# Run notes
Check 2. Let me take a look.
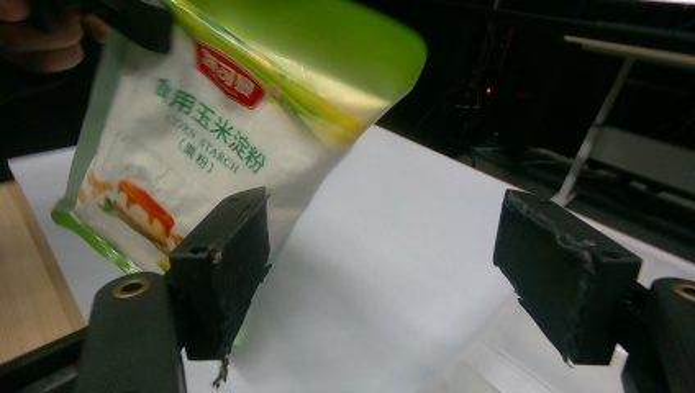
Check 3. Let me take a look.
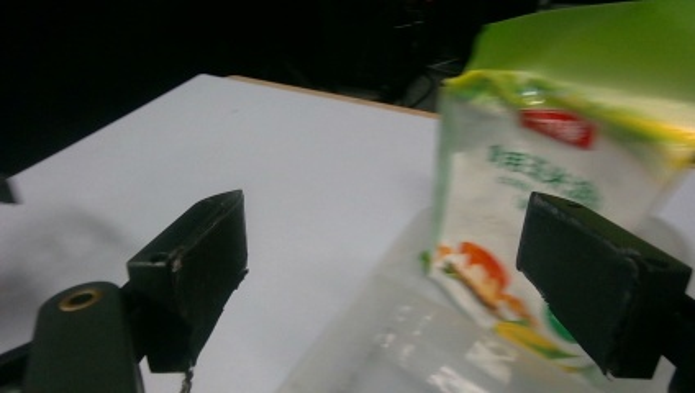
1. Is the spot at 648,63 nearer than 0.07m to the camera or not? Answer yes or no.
No
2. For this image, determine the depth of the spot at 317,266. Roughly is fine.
0.3m
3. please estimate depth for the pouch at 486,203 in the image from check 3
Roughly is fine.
0.2m
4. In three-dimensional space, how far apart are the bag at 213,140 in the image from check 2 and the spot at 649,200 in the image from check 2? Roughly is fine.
2.3m
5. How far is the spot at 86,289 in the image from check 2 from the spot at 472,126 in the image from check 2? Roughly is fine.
2.1m
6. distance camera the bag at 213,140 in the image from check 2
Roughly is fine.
0.2m
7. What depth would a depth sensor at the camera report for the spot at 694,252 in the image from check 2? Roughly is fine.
1.5m
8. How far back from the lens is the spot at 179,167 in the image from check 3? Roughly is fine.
0.5m
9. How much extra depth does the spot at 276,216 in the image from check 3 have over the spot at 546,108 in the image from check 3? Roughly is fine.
0.2m
